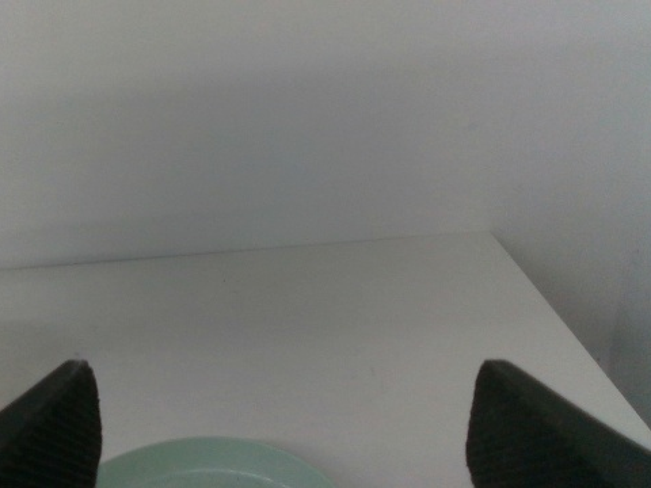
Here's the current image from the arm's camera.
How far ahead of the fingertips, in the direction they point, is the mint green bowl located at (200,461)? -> 7.5 inches
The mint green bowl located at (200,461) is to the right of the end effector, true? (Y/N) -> N
